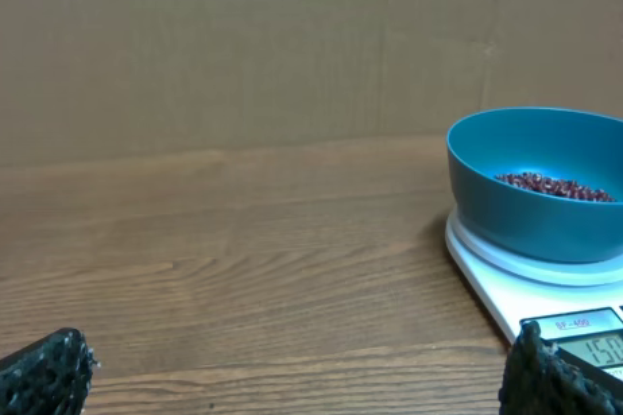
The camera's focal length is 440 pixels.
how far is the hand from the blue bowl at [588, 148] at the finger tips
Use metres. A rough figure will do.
Looks like 0.39 metres.

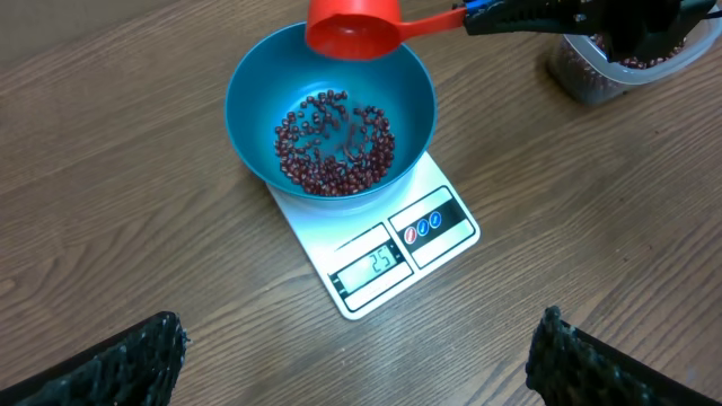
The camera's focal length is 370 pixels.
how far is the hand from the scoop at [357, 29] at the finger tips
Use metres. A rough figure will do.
Looks like 0.21 metres.

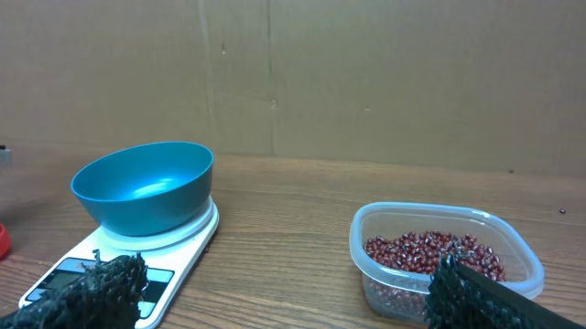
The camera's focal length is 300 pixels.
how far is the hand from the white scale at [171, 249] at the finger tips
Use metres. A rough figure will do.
Looks like 0.30 metres.

